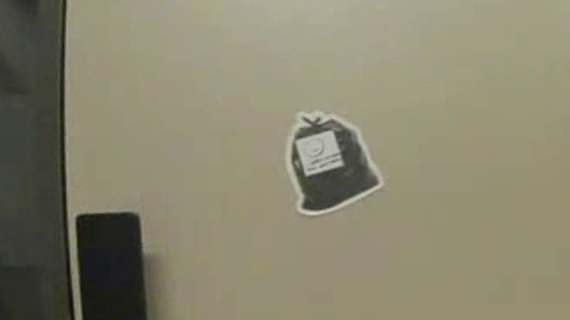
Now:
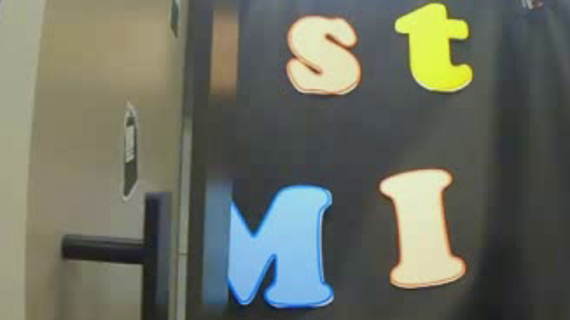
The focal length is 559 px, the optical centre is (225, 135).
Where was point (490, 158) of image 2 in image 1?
out of view
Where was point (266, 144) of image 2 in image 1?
hidden
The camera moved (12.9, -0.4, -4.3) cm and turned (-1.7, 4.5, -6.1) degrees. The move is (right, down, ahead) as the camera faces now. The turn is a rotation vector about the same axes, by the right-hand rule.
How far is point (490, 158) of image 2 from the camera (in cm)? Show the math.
Same point in image 1: out of view, so can't triangulate
Depth by eye ≈ 122.6 cm
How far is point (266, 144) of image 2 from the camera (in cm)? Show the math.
Same point in image 1: hidden, so can't triangulate
Depth by eye ≈ 128.6 cm
